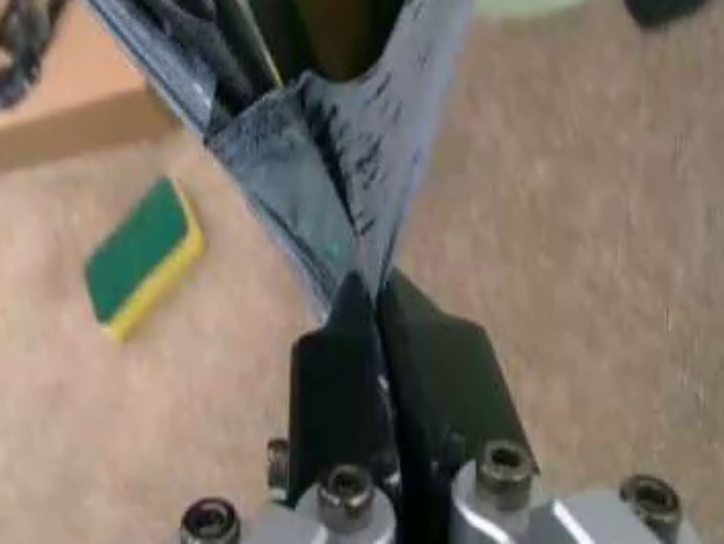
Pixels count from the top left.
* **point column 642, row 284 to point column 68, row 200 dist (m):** 0.588
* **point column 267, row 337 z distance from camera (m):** 0.561
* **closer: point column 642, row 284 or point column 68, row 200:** point column 642, row 284
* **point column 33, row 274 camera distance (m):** 0.712
